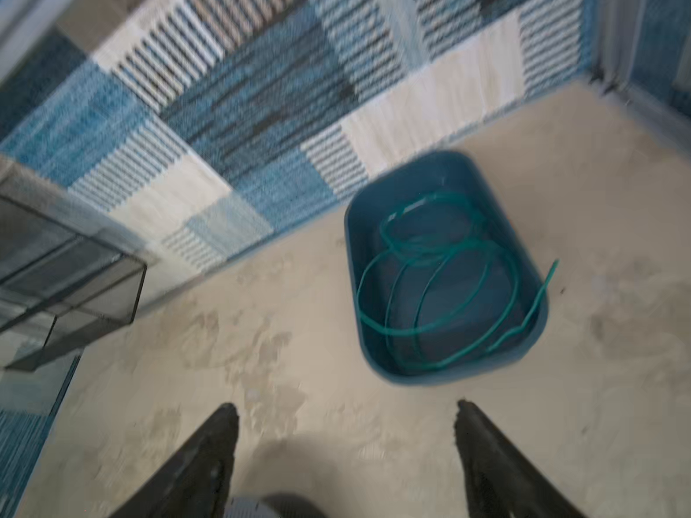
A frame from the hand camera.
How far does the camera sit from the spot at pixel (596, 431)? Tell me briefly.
It's roughly 22.9 cm from the lens.

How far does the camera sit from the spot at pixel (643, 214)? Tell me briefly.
It's roughly 28.0 cm from the lens.

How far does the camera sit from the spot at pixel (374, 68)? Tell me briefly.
It's roughly 39.3 cm from the lens.

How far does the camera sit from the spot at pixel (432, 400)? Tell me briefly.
It's roughly 29.5 cm from the lens.

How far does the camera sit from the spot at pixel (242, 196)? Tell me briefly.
It's roughly 52.3 cm from the lens.

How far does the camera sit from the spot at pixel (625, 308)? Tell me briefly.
It's roughly 25.5 cm from the lens.

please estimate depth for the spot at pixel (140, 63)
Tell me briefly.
36.2 cm.

